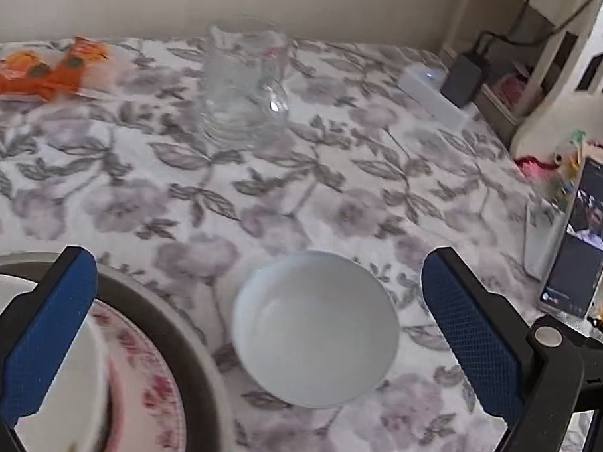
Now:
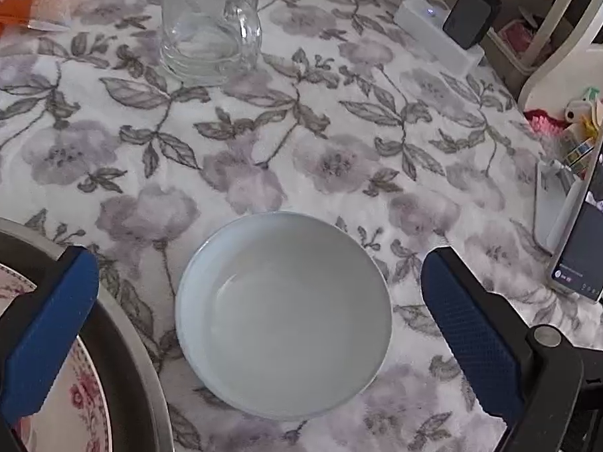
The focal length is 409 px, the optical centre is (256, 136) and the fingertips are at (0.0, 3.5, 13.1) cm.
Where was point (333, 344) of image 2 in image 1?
[353, 355]
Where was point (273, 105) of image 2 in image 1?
[297, 166]
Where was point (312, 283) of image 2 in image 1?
[335, 307]
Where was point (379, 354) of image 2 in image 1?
[389, 359]
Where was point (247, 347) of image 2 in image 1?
[286, 358]
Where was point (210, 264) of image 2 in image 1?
[253, 293]
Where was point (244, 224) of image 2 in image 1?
[279, 261]
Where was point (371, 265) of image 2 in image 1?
[383, 292]
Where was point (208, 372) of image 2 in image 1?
[256, 377]
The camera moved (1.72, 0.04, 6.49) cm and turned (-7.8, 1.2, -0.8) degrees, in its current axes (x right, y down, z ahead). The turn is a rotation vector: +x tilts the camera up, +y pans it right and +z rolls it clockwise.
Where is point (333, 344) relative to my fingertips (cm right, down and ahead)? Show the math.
In image 1: (353, 355)
Lens distortion: too large to triangulate
Depth by eye: about 21.0 cm
Right of the camera: about 4.4 cm
Down from the camera: about 11.9 cm
Offset = (right, down, depth) - fingertips = (4.4, 11.9, 21.0) - (0.0, 3.5, 13.1) = (4.4, 8.4, 7.9) cm
Between the fingers? no
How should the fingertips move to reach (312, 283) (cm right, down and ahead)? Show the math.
In image 1: (335, 307)
Lens distortion: too large to triangulate
Depth by eye: about 22.8 cm
Right of the camera: about 3.3 cm
Down from the camera: about 8.6 cm
Offset = (right, down, depth) - fingertips = (3.3, 8.6, 22.8) - (0.0, 3.5, 13.1) = (3.3, 5.1, 9.7) cm
Between the fingers? no
